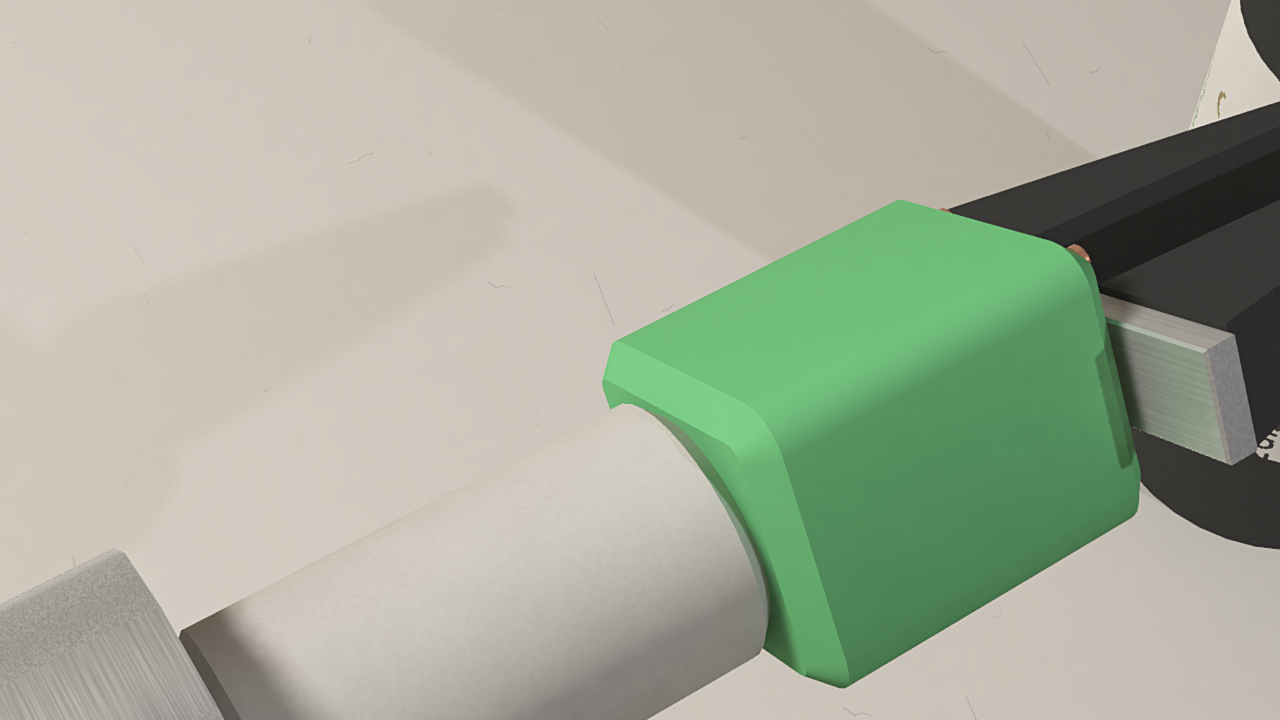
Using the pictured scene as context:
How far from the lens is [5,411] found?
56.6 cm

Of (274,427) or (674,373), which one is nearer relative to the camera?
(674,373)

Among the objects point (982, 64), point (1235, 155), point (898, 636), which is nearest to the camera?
point (898, 636)

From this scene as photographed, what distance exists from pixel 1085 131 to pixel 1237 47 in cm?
18.6

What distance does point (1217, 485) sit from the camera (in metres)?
0.527

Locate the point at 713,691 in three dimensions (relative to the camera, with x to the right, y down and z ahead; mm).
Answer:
(19, 85, 515)

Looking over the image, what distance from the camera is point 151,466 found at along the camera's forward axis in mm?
555

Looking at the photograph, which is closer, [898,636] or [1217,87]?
[898,636]

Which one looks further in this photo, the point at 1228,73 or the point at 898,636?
the point at 1228,73

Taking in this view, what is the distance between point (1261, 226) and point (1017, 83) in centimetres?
33.7

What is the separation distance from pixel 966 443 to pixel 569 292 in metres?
0.314

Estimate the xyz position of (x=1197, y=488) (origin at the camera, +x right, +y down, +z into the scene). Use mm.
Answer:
(149, 34, 534)

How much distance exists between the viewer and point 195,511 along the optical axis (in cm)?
54.7

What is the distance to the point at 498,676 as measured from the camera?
26.7cm

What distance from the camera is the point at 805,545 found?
10.98 inches

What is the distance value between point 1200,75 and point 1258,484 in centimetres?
17.8

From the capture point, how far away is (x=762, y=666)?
519mm

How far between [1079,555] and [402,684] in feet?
1.032

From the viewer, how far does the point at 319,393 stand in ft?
1.870

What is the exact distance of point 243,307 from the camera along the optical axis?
0.588m

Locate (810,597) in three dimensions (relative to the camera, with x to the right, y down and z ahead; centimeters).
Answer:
(2.4, 3.4, 28.3)

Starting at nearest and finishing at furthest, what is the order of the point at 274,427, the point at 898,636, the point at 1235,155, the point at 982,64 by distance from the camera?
the point at 898,636
the point at 1235,155
the point at 274,427
the point at 982,64

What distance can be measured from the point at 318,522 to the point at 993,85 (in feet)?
0.853
